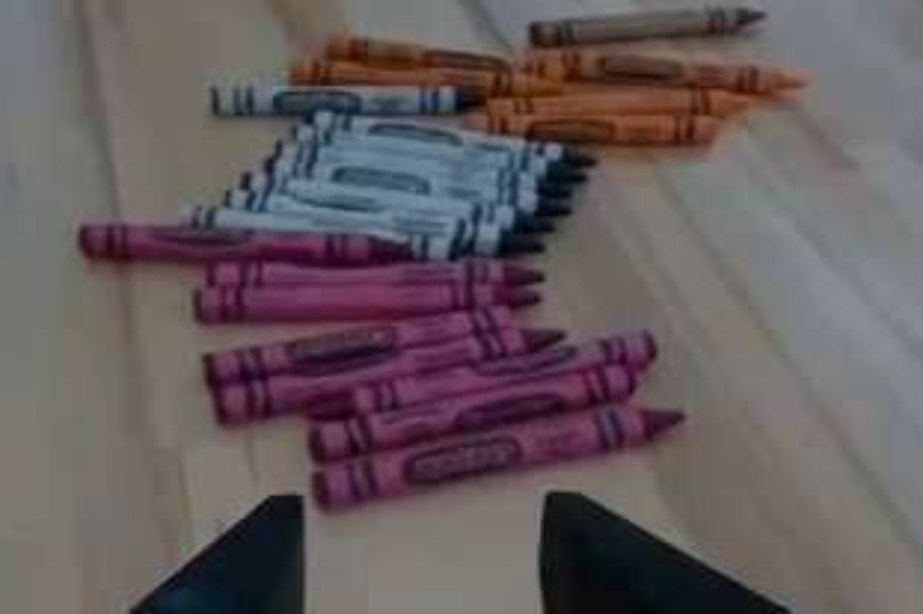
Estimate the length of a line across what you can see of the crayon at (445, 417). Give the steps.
Real size ~ 8.2 cm
Edge pixels: (308, 445), (637, 380)
Apparent size = sqrt((637 - 308)**2 + (445 - 380)**2) = 335 px
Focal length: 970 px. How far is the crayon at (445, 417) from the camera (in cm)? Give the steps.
Distance from the camera = focal length * real size / apparent size = 970 * 8.2 / 335 = 23.7 cm
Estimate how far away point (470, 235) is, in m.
0.27
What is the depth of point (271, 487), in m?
0.22
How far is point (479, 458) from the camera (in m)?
0.22
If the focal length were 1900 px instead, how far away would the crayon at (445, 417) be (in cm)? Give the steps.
Distance from the camera = focal length * real size / apparent size = 1900 * 8.2 / 335 = 46.5 cm
